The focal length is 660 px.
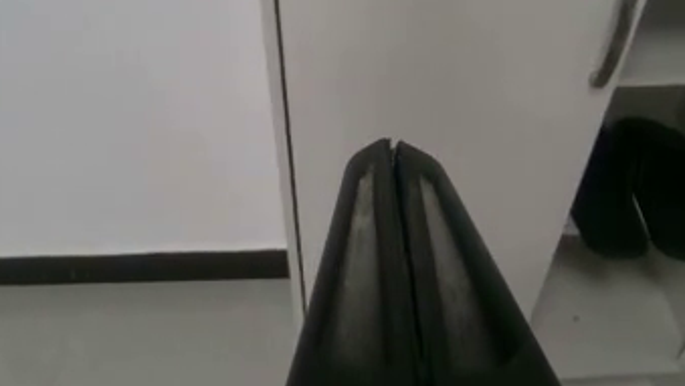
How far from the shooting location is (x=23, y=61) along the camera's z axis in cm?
72.8

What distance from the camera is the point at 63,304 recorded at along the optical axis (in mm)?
984

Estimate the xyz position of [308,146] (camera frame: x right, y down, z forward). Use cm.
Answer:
(-2.6, -3.4, 47.8)

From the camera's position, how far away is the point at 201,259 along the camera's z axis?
3.199 ft

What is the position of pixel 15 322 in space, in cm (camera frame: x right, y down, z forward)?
(-48.2, 18.9, 96.7)

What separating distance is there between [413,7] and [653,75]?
0.247 meters

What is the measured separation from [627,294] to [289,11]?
2.146 feet

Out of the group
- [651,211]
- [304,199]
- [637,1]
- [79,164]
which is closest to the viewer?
[637,1]

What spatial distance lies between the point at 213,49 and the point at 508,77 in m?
0.387

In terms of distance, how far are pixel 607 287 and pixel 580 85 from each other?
1.600ft

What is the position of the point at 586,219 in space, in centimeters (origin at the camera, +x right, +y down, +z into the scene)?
(24.8, 2.6, 68.2)

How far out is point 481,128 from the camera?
1.567 feet

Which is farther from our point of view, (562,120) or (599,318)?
(599,318)

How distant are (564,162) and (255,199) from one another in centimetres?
48.7

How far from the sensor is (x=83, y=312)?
976 mm

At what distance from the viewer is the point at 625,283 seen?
86.7cm

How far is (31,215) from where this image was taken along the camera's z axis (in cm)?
90.4

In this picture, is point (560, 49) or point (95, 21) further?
point (95, 21)

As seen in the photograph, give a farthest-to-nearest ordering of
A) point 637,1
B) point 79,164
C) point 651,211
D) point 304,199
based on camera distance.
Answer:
point 79,164 → point 651,211 → point 304,199 → point 637,1

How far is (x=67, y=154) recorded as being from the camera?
828 millimetres

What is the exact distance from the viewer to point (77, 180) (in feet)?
2.824

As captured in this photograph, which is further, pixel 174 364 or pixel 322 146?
pixel 174 364
